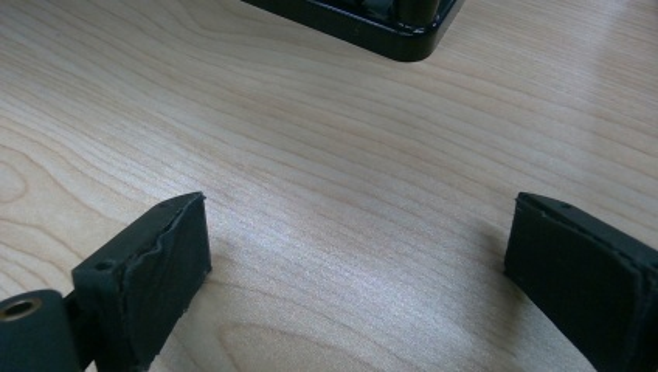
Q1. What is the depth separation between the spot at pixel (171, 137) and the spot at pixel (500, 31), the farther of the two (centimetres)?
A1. 2.8

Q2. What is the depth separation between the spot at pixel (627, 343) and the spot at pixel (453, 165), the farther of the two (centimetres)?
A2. 5.6

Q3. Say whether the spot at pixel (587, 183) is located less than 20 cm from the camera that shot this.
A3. Yes.

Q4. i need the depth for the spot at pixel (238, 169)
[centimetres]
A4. 11.2

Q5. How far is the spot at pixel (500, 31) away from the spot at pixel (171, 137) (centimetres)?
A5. 14.2

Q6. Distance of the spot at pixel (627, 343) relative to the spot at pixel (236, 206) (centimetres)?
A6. 9.5

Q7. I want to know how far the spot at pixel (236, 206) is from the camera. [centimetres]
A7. 10.5

